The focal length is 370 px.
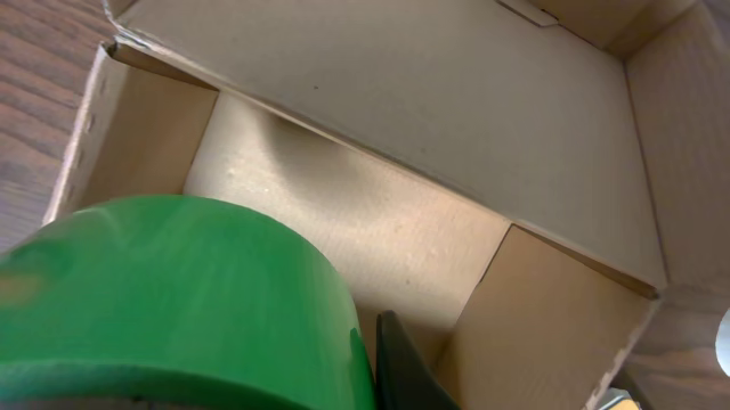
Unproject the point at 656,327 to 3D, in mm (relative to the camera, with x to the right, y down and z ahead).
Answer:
(208, 88, 258)

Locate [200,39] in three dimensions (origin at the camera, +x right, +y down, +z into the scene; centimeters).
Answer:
(-4.4, -4.4, 9.9)

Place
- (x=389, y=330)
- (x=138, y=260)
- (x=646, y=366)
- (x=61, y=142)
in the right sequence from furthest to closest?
(x=646, y=366) → (x=61, y=142) → (x=389, y=330) → (x=138, y=260)

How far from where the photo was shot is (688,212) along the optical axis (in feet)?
0.455

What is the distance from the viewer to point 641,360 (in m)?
0.263

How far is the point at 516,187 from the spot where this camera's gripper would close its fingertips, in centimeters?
7.2

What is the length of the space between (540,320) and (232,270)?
15.9 cm

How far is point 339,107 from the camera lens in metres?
0.107

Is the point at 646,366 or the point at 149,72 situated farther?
the point at 646,366

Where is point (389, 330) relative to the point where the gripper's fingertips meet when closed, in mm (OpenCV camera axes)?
(6, -8, -16)

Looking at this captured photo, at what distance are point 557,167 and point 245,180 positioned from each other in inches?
6.00

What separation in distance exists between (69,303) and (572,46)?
0.225 m

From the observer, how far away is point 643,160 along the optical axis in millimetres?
167

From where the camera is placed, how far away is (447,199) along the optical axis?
0.711 feet

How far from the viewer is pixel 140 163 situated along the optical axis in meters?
0.146

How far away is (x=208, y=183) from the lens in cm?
20.2

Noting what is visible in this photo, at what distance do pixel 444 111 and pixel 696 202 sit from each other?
10.4 centimetres

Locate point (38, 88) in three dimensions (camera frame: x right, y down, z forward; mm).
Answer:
(-162, -58, 183)

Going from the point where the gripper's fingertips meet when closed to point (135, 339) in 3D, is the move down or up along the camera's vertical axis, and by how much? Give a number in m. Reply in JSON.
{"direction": "up", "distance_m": 0.017}

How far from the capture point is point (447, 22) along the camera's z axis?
0.149 m

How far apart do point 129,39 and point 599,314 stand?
0.184m

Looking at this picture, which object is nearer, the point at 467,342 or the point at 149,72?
the point at 149,72

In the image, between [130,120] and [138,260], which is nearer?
[138,260]

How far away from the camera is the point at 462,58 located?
0.467 ft

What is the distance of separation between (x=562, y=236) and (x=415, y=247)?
10.5 cm

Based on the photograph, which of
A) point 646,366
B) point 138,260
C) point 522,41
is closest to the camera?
point 138,260

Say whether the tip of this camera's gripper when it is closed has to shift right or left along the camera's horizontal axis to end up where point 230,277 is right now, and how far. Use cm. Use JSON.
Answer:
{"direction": "left", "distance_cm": 2.1}
